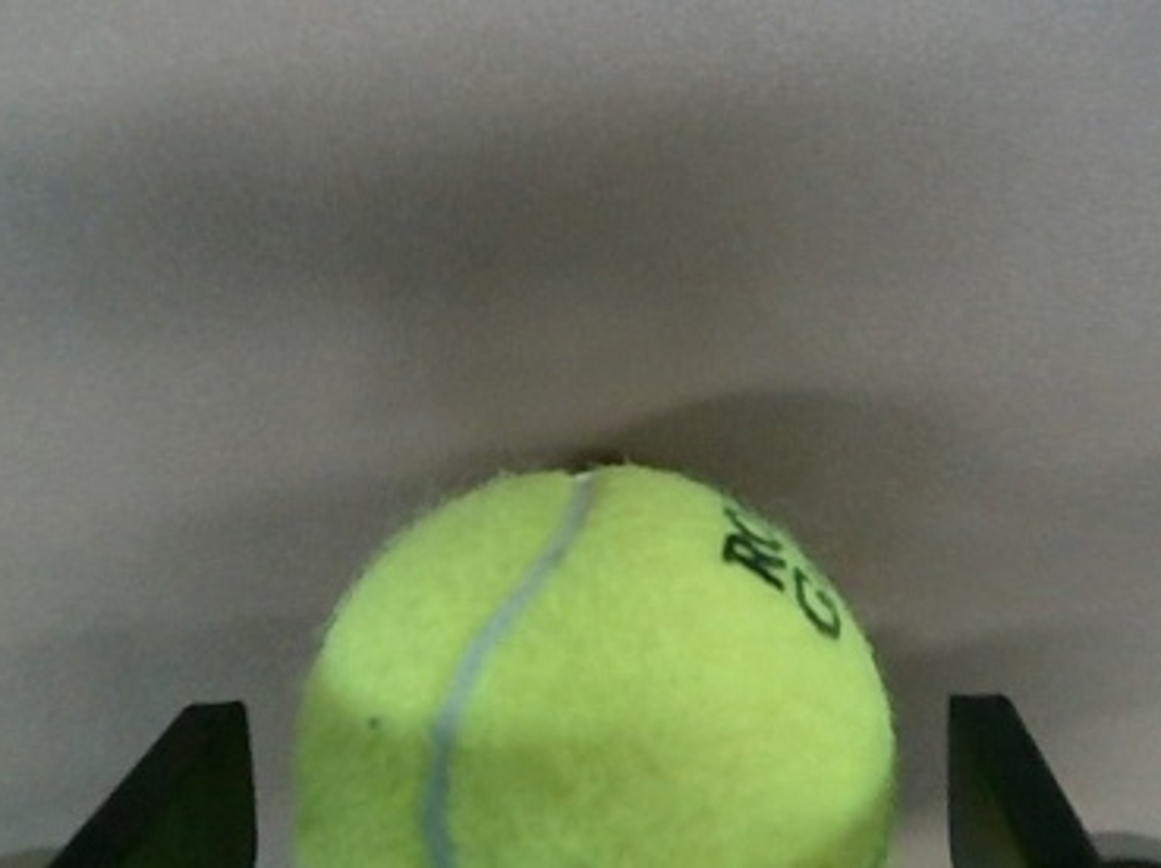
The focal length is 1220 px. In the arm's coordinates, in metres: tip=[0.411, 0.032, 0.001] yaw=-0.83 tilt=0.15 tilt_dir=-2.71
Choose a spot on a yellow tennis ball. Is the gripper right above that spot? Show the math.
Yellow tennis ball: at (599, 750)
Where the gripper would land: (606, 691)
Error right in the image ≈ 0.004 m
Error up in the image ≈ 0.027 m (measured parallel to the ground, though from here the point appears below the landing spot)
Image right, in the arm's axes = (cos(yaw), sin(yaw)) = (cos(-0.83), sin(-0.83)) = (0.675, -0.738)
Image up, in the arm's axes = (-sin(yaw), cos(yaw)) = (0.738, 0.675)
Move = error right × image right + error up × image up = 0.004 × (0.675, -0.738) + 0.027 × (0.738, 0.675) = (0.023, 0.015) m
Target = tip + move = (0.411, 0.032) + (0.023, 0.015) = (0.434, 0.047) m
Distance to move = √(0.023² + 0.015²) = 0.027 m
Lined up (within 0.02 m)? 0.027 ≥ 0.02, so no
